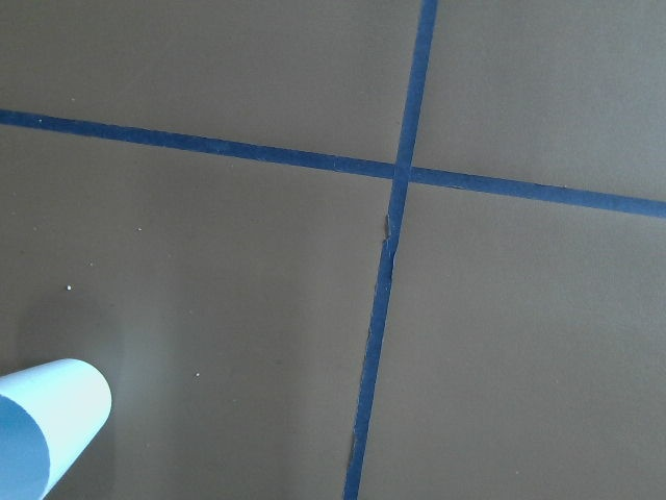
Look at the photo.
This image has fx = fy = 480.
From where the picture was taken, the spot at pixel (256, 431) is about 13.3 inches away.
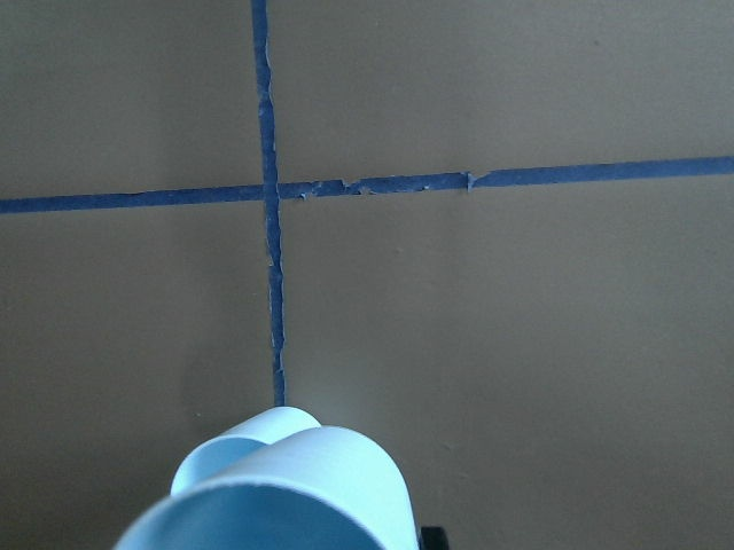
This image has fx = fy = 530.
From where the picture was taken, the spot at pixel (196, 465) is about 11.2 inches away.
